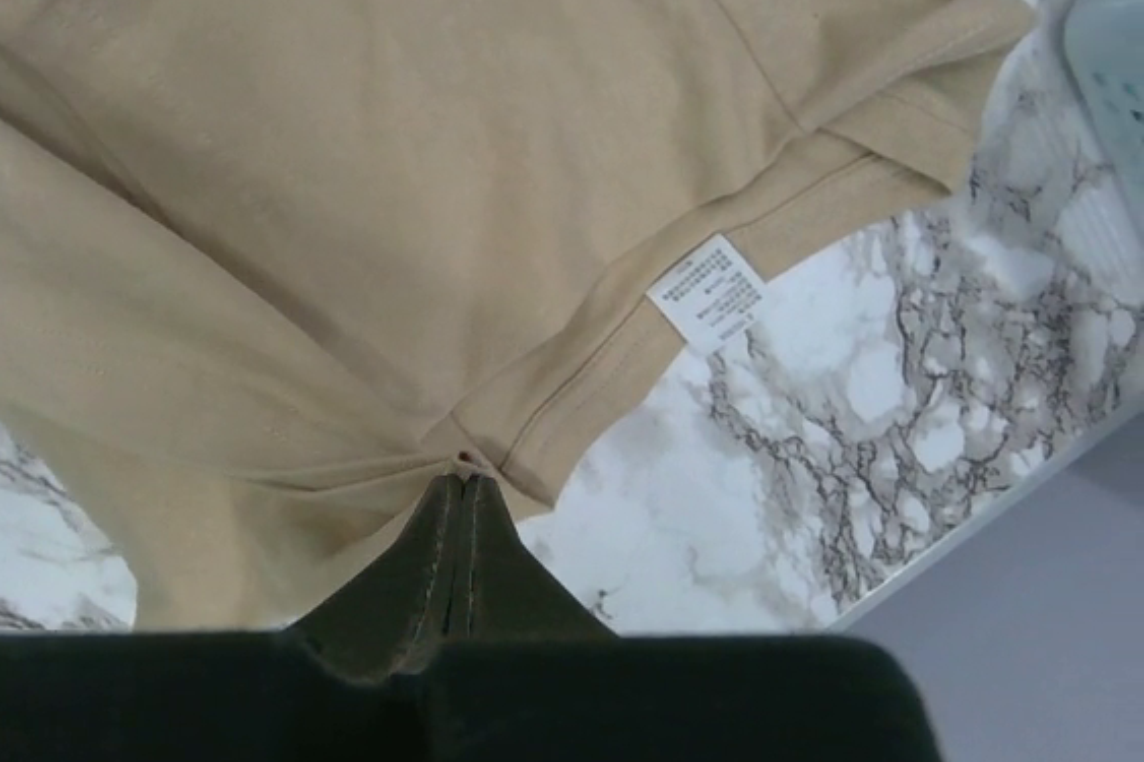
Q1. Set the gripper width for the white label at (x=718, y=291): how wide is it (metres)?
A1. 0.03 m.

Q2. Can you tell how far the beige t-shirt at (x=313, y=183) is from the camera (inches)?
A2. 9 in.

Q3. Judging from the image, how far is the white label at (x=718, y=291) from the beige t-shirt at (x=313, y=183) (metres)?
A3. 0.13 m.

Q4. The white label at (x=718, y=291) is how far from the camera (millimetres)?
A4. 257 mm.

